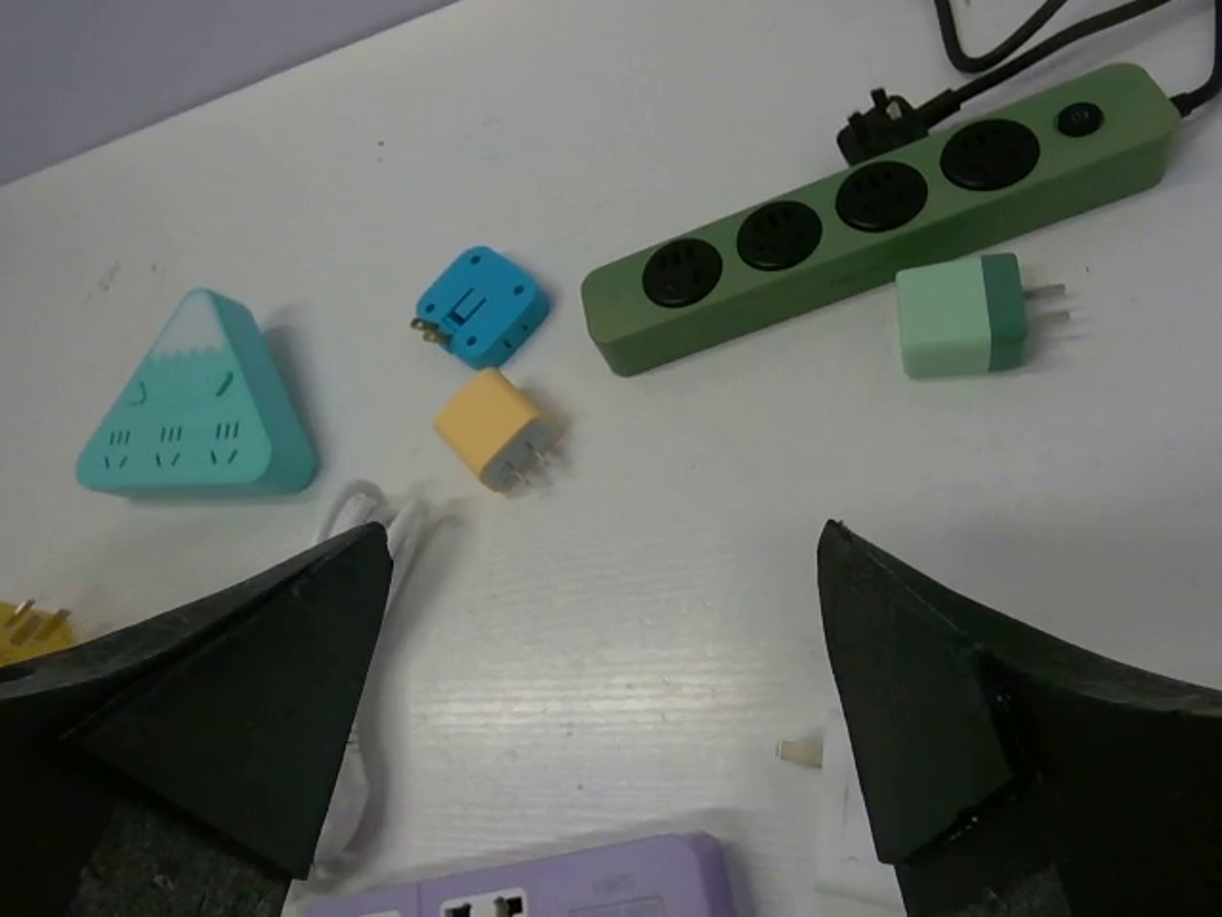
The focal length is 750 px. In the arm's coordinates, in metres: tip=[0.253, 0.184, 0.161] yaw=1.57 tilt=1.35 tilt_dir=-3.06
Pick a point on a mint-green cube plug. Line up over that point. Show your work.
Mint-green cube plug: pixel (965, 318)
Where the gripper would land: (771, 675)
Offset right in the picture: about 0.090 m
Offset up in the picture: about 0.122 m
Picture right, in the arm's axes = (cos(yaw), sin(yaw)) = (cos(1.57), sin(1.57)) = (0.001, 1.000)
Picture up, in the arm's axes = (-sin(yaw), cos(yaw)) = (-1.000, 0.001)
Move = offset right * picture right + offset up * picture up = 0.090 * (0.001, 1.000) + 0.122 * (-1.000, 0.001) = (-0.122, 0.090) m
Target = tip + move = (0.253, 0.184) + (-0.122, 0.090) = (0.131, 0.274) m
Length of the move = sqrt((-0.122)^2 + 0.090^2) = 0.152 m
Lined up before moving (within 0.02 m)? 0.152 >= 0.02, so no
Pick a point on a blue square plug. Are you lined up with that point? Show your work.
Blue square plug: pixel (476, 306)
Where the gripper would land: (771, 675)
Offset right in the picture: about -0.134 m
Offset up in the picture: about 0.192 m
Picture right, in the arm's axes = (cos(yaw), sin(yaw)) = (cos(1.57), sin(1.57)) = (0.001, 1.000)
Picture up, in the arm's axes = (-sin(yaw), cos(yaw)) = (-1.000, 0.001)
Move = offset right * picture right + offset up * picture up = -0.134 * (0.001, 1.000) + 0.192 * (-1.000, 0.001) = (-0.192, -0.134) m
Target = tip + move = (0.253, 0.184) + (-0.192, -0.134) = (0.061, 0.050) m
Length of the move = sqrt((-0.192)^2 + (-0.134)^2) = 0.234 m
Lined up (within 0.02 m)? 0.234 >= 0.02, so no
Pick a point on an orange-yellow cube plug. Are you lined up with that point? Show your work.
Orange-yellow cube plug: pixel (497, 430)
Where the gripper would land: (771, 675)
Offset right in the picture: about -0.108 m
Offset up in the picture: about 0.109 m
Picture right, in the arm's axes = (cos(yaw), sin(yaw)) = (cos(1.57), sin(1.57)) = (0.001, 1.000)
Picture up, in the arm's axes = (-sin(yaw), cos(yaw)) = (-1.000, 0.001)
Move = offset right * picture right + offset up * picture up = -0.108 * (0.001, 1.000) + 0.109 * (-1.000, 0.001) = (-0.109, -0.108) m
Target = tip + move = (0.253, 0.184) + (-0.109, -0.108) = (0.144, 0.076) m
Length of the move = sqrt((-0.109)^2 + (-0.108)^2) = 0.153 m
Lined up (within 0.02 m)? 0.153 >= 0.02, so no
